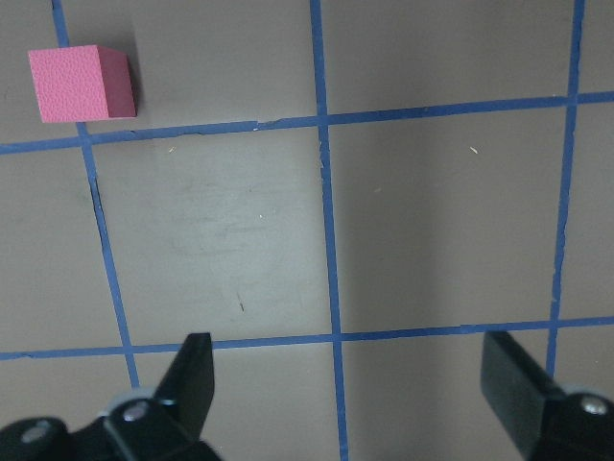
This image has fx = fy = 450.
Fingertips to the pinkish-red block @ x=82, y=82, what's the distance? 0.334 metres
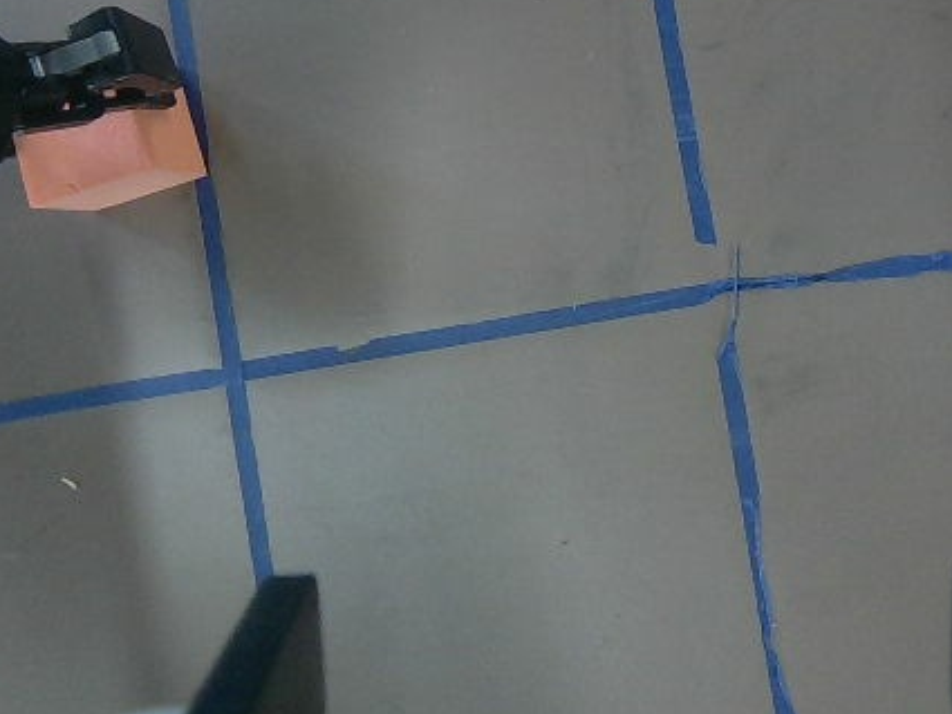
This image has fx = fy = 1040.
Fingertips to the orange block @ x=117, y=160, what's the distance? 0.369 metres
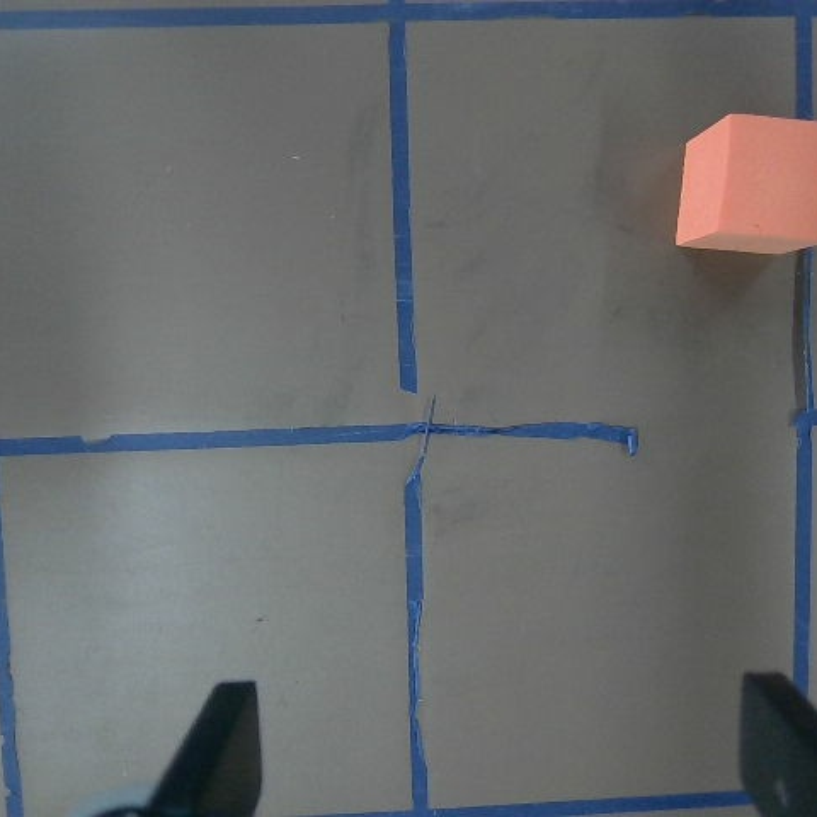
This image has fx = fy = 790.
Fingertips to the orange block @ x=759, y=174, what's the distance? 0.330 metres
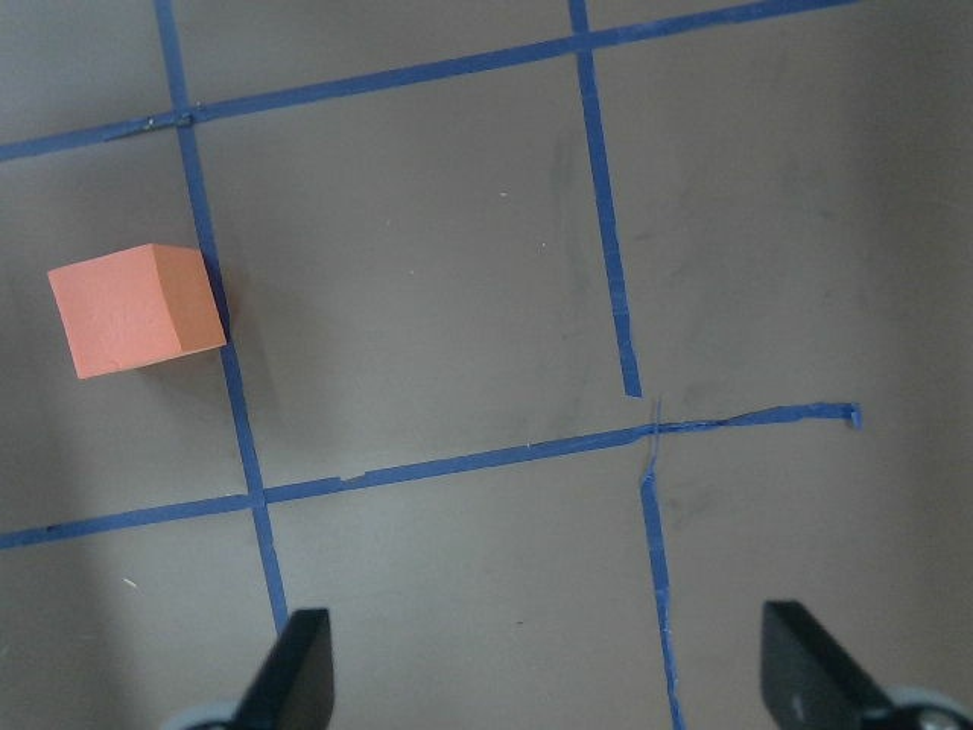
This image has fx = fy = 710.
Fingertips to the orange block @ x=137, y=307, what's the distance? 0.301 metres
